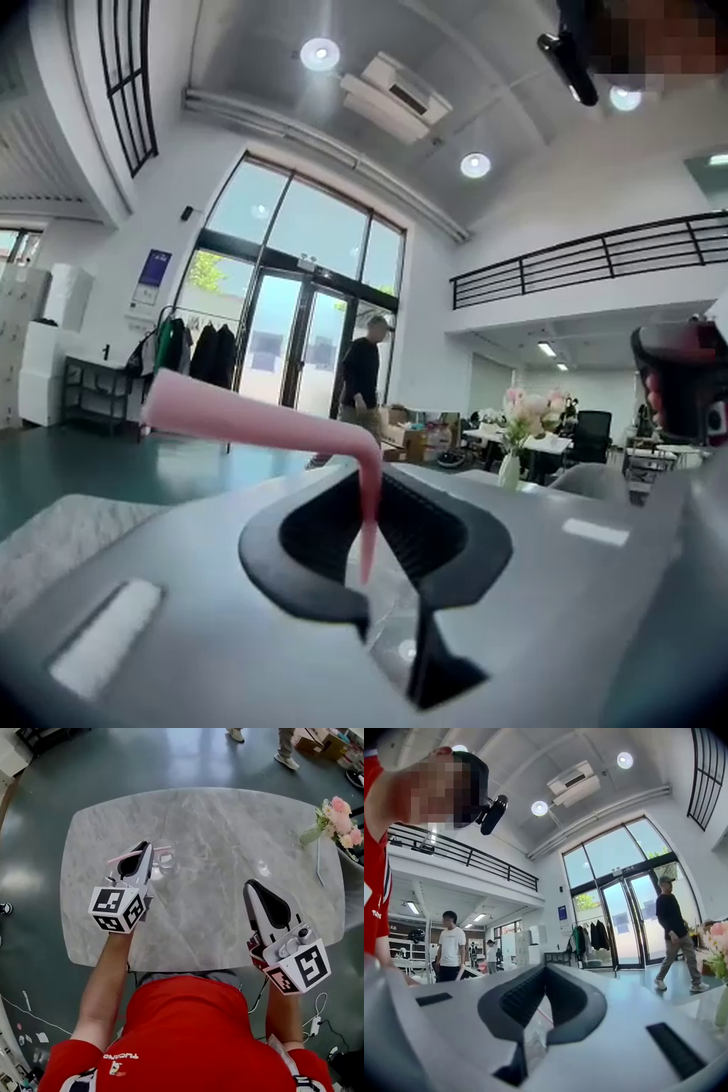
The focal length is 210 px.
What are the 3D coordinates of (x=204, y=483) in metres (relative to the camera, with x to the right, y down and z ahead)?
(-1.334, 1.001, 1.422)

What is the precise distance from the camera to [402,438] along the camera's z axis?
3007mm

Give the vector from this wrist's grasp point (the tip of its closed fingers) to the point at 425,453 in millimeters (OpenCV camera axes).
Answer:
(969, 1399, 3095)

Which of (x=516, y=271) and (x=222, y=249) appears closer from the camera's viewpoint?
(x=222, y=249)

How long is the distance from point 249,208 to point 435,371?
174.25 inches

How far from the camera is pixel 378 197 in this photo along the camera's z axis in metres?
3.494

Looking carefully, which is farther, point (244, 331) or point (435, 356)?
point (435, 356)

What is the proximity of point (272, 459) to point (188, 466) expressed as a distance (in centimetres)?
90.9

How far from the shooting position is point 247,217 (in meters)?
2.586

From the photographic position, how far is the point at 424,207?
3.801 metres

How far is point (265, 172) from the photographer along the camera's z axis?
2661 mm

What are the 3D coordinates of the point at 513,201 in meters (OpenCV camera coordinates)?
(3.179, -3.490, 3.312)

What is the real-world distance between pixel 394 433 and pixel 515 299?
3231mm

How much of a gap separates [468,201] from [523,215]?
155.5 cm

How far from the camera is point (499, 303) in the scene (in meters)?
3.579

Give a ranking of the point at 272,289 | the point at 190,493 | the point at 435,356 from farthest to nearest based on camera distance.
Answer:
the point at 435,356, the point at 272,289, the point at 190,493

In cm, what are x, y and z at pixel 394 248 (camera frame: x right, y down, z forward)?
(62.8, -242.7, 412.1)

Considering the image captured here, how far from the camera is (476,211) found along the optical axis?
410.5 cm

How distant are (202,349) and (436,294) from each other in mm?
4285

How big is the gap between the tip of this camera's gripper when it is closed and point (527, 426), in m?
0.485

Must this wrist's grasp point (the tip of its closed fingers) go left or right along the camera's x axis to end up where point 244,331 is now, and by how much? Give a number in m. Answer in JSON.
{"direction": "left", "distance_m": 1.618}

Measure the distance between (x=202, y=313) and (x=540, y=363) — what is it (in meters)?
8.970

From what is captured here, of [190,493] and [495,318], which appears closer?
[190,493]

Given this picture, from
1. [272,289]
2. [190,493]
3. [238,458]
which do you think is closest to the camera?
[190,493]

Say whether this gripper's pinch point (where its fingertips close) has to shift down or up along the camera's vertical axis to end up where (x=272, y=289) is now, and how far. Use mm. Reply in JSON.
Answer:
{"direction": "up", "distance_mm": 1133}

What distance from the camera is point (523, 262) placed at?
10.528ft

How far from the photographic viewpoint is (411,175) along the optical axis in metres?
3.653
